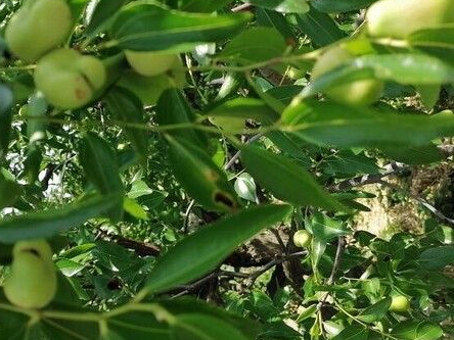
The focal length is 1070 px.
the glossy green leaf located at (x=211, y=246) longest visible dimension - 0.060 m
